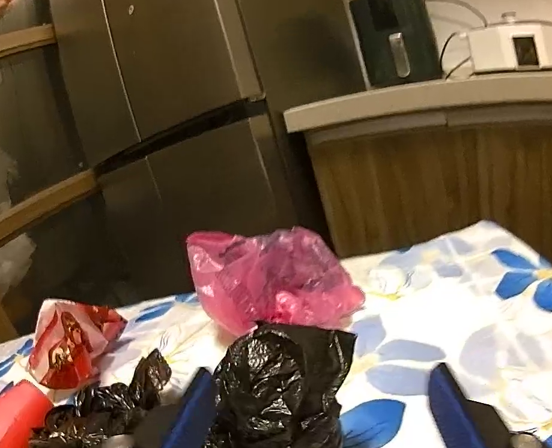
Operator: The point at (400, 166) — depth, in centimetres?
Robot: It's about 72.4 centimetres away.
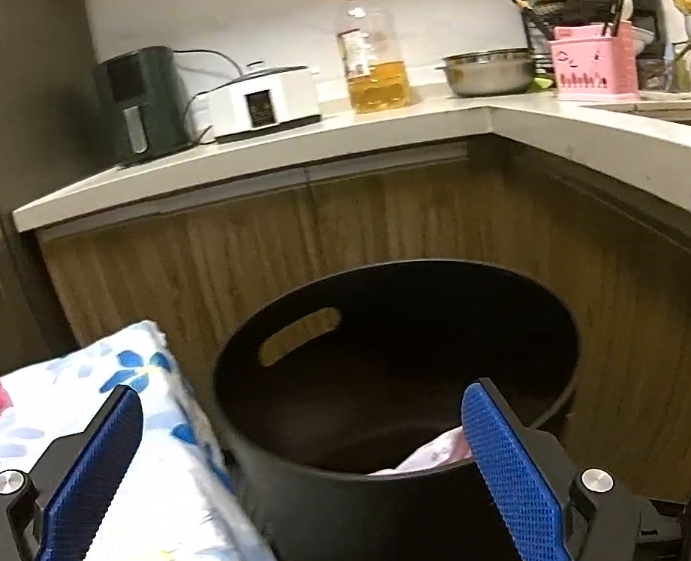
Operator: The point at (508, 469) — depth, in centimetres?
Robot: It's about 9.0 centimetres away.
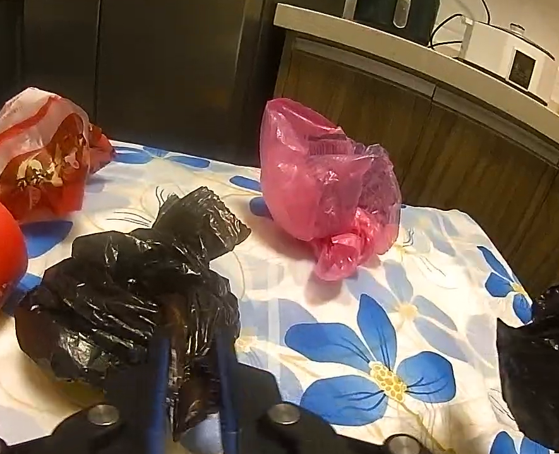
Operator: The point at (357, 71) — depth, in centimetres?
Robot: It's about 72.2 centimetres away.
